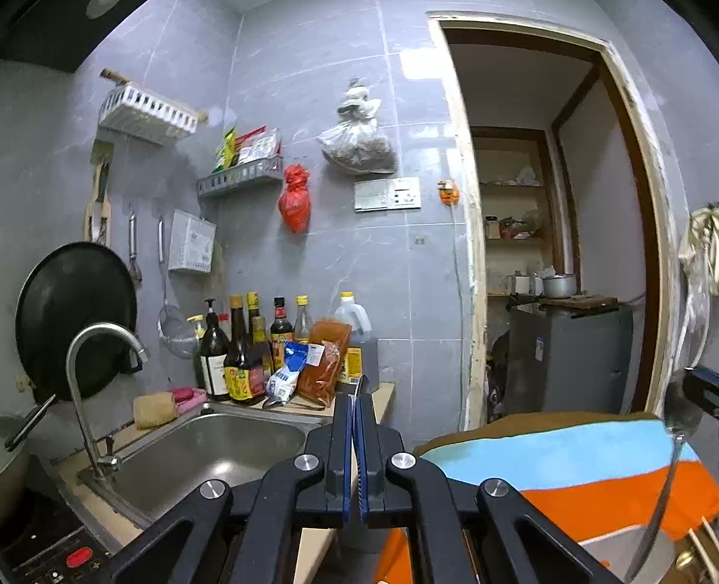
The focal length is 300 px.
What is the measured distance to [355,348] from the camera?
2.326 feet

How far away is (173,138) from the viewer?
0.605 metres

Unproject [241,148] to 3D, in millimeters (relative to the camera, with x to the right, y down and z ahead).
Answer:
(-342, -435, 777)

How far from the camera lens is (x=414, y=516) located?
5.6cm

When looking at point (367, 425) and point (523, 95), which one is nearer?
point (367, 425)

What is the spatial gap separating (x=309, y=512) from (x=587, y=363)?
1.352m

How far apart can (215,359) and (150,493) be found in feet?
1.223

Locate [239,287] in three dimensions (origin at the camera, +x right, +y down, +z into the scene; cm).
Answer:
(-37.1, -1.8, 88.8)

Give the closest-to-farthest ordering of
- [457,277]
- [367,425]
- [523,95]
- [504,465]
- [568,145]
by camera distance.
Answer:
[367,425], [504,465], [457,277], [568,145], [523,95]

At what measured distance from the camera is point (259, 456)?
581 mm

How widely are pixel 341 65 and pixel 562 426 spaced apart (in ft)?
3.708

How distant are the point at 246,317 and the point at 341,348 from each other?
319 mm

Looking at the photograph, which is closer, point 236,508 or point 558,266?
point 236,508

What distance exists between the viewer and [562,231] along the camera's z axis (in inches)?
66.78

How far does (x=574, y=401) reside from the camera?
0.987 meters

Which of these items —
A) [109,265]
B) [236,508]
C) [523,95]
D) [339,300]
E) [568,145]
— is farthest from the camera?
[523,95]

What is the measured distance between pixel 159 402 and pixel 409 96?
40.30 inches

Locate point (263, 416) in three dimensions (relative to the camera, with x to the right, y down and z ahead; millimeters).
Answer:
(-214, 275, 606)

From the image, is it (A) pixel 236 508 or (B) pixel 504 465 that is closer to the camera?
(A) pixel 236 508

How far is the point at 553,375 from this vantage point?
1.007 meters

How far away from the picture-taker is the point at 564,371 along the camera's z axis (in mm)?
993

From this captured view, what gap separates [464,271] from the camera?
0.748m

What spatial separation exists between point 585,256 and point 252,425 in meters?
1.944
